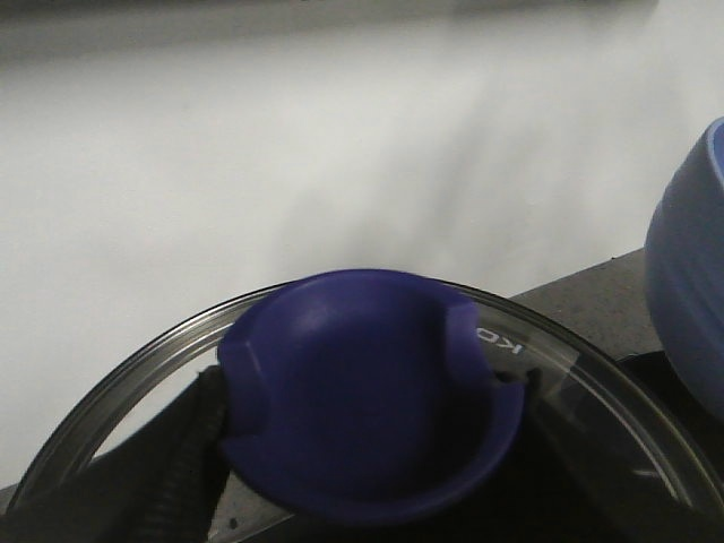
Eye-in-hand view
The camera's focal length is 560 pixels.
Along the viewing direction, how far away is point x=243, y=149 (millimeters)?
315
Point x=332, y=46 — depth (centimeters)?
31.0
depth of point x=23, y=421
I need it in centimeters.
33.7
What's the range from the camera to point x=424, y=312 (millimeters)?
109
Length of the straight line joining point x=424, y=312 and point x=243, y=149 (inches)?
9.1
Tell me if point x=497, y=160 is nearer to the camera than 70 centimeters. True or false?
True
